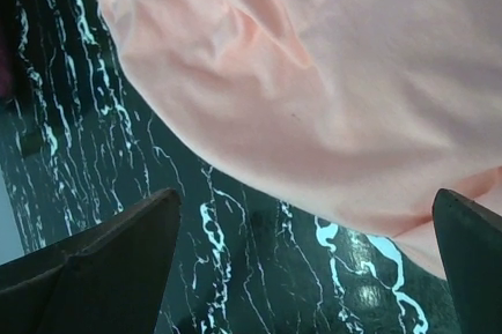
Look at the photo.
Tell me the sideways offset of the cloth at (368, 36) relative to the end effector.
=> Right: 0.031 m.
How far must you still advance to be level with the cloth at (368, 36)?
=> 0.106 m.
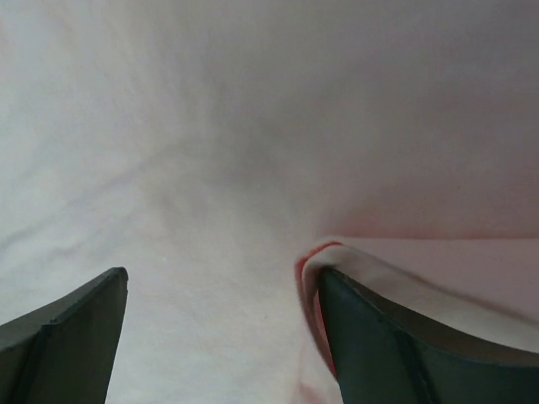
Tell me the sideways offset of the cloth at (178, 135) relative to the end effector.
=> Left: 0.018 m.
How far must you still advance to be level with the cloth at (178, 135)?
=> 0.052 m.
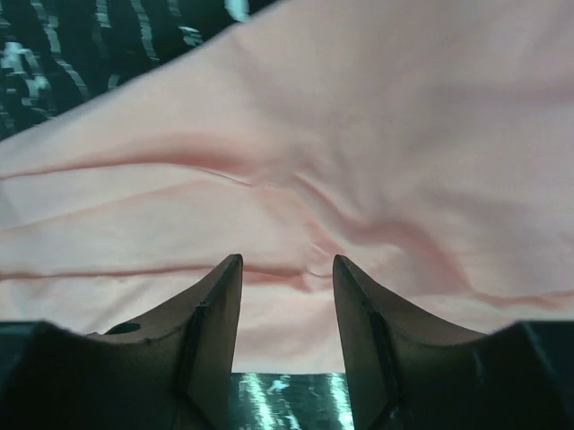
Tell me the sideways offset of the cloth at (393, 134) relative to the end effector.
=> Right: 0.061 m.
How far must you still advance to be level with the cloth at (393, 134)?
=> 0.086 m.
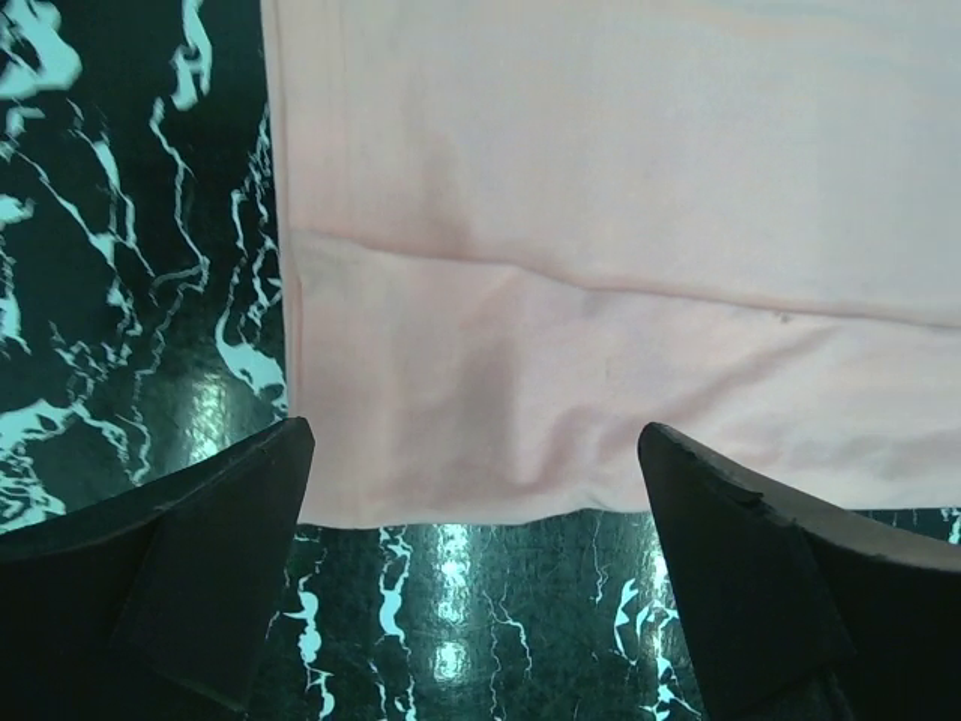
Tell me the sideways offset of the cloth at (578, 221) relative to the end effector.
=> Right: 0.043 m.
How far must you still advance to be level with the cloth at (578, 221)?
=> 0.134 m.
